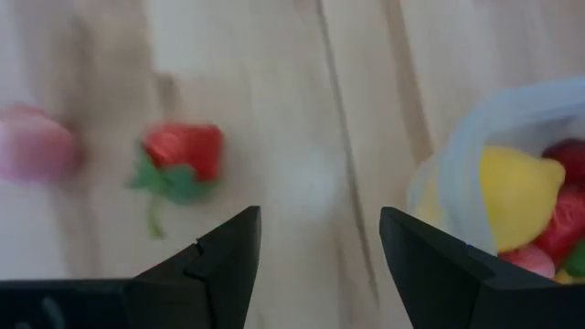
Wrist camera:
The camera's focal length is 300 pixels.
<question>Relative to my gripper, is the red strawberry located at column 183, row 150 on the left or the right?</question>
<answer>left</answer>
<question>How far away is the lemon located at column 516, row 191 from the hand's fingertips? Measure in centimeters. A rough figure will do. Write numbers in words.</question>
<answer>seven centimetres</answer>
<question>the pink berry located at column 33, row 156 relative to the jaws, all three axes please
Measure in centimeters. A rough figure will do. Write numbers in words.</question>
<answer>eleven centimetres to the left; two centimetres up; one centimetre forward</answer>
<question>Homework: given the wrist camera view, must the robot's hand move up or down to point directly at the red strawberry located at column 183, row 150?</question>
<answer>up</answer>
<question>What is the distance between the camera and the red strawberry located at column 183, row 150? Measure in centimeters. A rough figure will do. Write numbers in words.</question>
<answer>eleven centimetres</answer>
